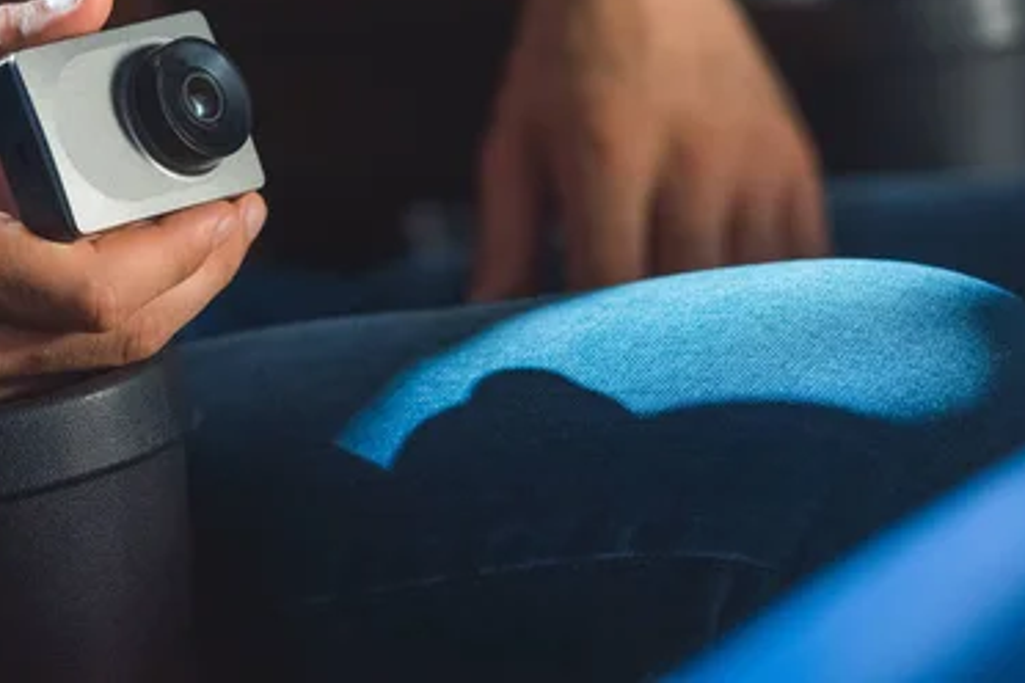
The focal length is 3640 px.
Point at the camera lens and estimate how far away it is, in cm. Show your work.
Location: (185, 106)
Opposite edges: (152, 48), (221, 158)
Apparent size = sqrt((221 - 152)**2 + (158 - 48)**2) = 130 px
True size ~ 3.4 cm
Depth = focal length * true size / apparent size = 3640 * 3.4 / 130 = 95.2 cm
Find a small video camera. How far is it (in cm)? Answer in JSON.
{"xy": [119, 128], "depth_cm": 94.6}
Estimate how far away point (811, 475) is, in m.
1.003
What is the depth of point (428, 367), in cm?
109.9
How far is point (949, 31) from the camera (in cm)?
143.1
